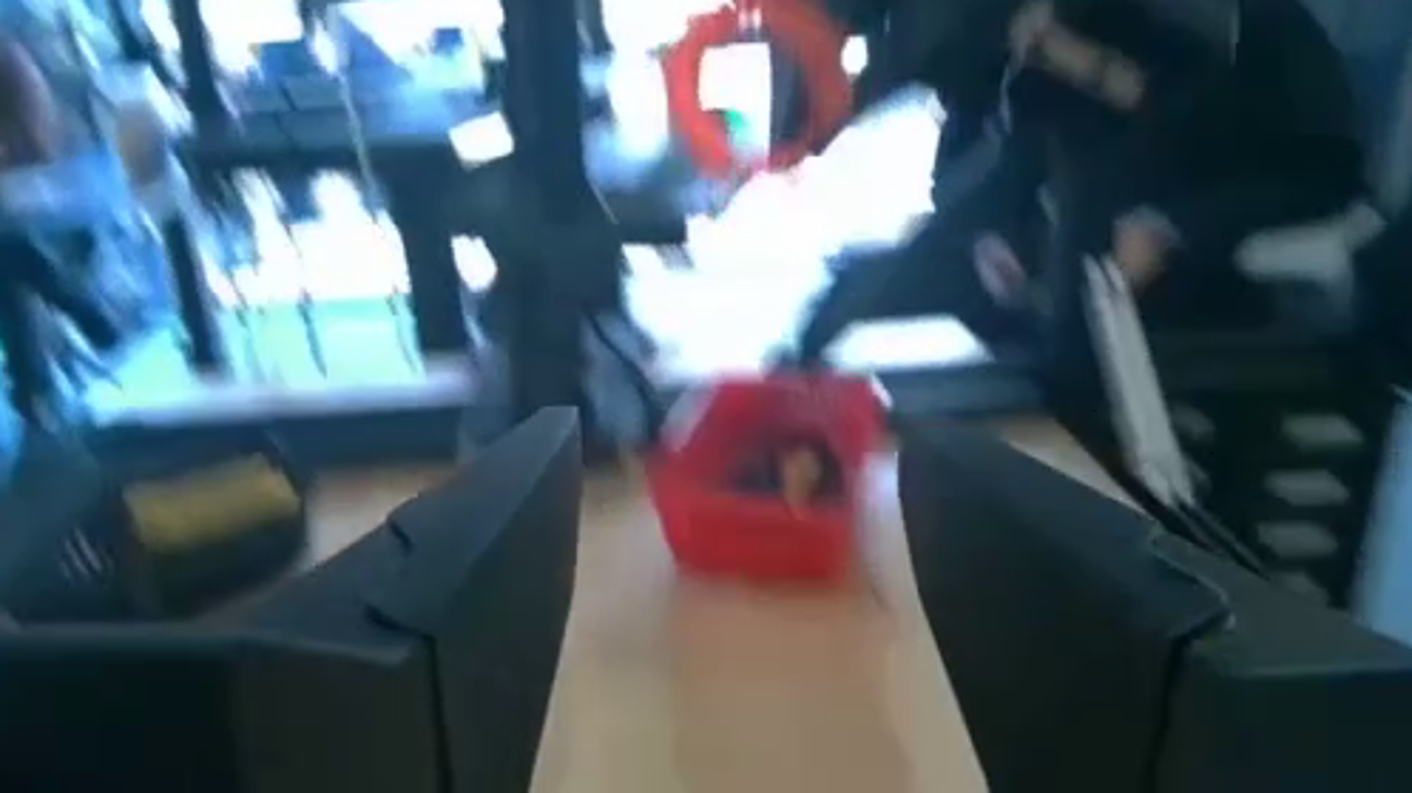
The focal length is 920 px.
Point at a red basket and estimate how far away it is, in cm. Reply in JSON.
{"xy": [737, 535], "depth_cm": 47.9}
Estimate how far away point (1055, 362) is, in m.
0.626
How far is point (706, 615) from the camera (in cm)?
47.0
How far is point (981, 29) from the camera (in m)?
0.257
